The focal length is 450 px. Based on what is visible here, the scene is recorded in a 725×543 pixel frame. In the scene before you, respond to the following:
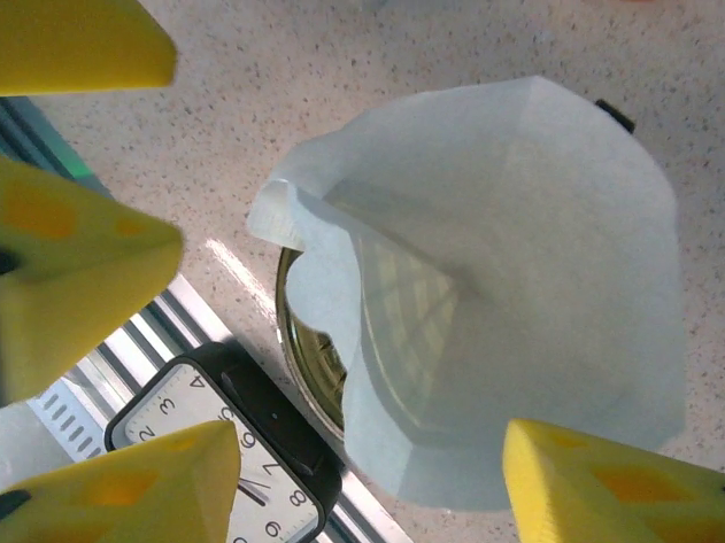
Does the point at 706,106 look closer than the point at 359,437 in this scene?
No

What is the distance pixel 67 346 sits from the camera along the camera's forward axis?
78mm

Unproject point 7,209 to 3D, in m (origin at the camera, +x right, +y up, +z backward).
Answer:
(-0.054, 0.009, -0.068)

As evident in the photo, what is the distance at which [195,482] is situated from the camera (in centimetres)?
7.3

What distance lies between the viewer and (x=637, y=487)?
0.222 feet

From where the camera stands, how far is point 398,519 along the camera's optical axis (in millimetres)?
306

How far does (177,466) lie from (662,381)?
0.109 meters

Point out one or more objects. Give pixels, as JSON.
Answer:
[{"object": "wide cone", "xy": [523, 260]}]

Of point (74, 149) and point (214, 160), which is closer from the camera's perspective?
point (214, 160)

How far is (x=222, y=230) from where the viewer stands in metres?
0.320

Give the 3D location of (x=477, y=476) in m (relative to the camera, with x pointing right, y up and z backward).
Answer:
(0.031, -0.055, -0.119)

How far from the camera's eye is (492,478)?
118 millimetres

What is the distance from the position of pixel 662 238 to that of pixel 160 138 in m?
0.322

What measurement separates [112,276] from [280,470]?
0.246 m

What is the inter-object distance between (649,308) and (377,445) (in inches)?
3.05

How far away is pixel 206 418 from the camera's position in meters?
0.299

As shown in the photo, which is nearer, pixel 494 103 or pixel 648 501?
pixel 648 501

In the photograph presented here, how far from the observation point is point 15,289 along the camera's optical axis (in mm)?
61
